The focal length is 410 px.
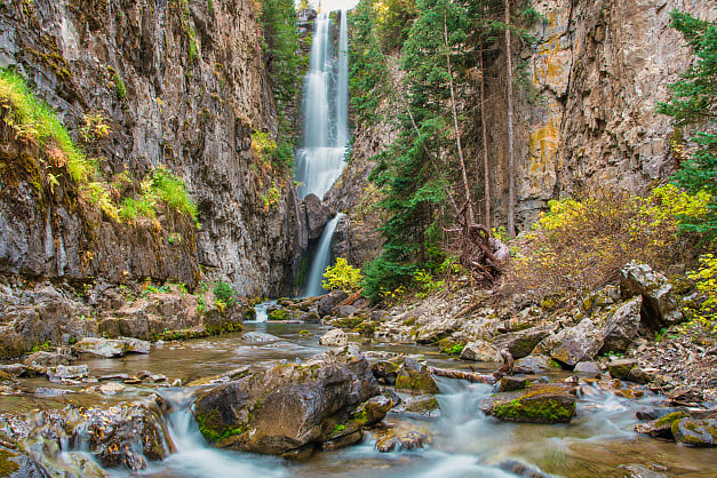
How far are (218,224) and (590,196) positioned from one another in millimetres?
14400

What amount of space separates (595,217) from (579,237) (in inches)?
24.0

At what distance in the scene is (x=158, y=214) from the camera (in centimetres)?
1175

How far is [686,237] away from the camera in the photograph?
8.39 metres

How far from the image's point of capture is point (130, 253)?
9.89m

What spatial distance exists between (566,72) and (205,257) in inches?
641

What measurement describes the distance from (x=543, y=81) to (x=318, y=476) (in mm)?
17593

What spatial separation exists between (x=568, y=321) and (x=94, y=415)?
28.1 ft

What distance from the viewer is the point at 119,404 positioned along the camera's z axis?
4.51 m

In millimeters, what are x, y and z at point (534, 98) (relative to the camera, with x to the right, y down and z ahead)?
(7316, -5807, 17248)

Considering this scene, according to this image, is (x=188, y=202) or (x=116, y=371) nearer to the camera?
(x=116, y=371)

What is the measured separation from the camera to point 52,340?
23.1 ft

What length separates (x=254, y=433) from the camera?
15.5 feet

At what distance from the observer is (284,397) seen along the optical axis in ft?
15.7

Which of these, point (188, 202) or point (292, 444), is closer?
point (292, 444)

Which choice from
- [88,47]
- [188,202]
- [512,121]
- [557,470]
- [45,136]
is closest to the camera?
[557,470]

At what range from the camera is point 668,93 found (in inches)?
451

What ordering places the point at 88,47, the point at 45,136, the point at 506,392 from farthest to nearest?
the point at 88,47
the point at 45,136
the point at 506,392

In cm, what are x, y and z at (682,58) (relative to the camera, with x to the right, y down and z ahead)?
(877, -487, 1131)

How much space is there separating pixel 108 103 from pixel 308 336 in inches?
345

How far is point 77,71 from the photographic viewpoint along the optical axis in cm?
1012

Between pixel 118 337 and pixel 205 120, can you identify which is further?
pixel 205 120

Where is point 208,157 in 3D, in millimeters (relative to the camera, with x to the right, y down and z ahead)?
(-6417, -3468, 17497)
